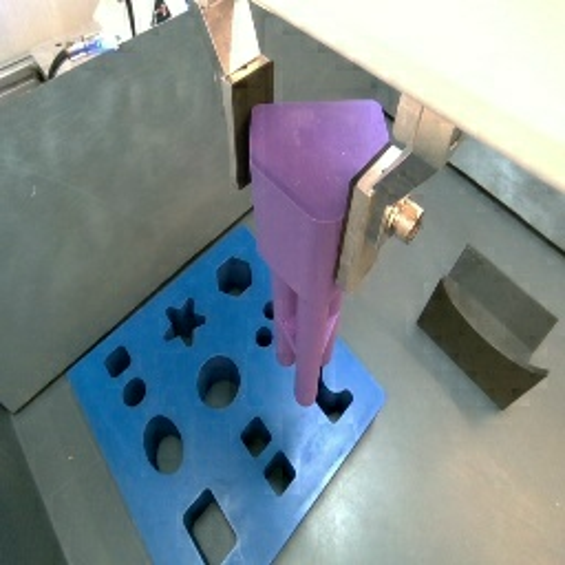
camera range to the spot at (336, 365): 361 mm.
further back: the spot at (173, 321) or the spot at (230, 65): The spot at (173, 321).
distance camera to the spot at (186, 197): 453 mm.
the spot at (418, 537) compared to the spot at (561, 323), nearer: The spot at (418, 537).
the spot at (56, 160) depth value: 365 mm.
